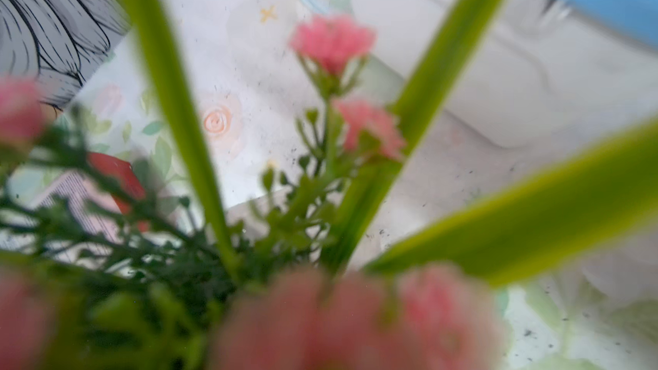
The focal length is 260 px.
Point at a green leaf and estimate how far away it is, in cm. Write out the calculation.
Location: (647, 319)
Opposite edges: (641, 337), (657, 300)
Span in pixels = √((657 − 641)² + (337 − 300)²) = 40 px
True span ≈ 3.0 cm
Depth = focal length × true span / span in pixels = 260 × 3.0 / 40 = 19.5 cm
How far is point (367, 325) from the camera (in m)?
0.06
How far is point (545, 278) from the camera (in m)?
0.21
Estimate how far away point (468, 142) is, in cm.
23.8
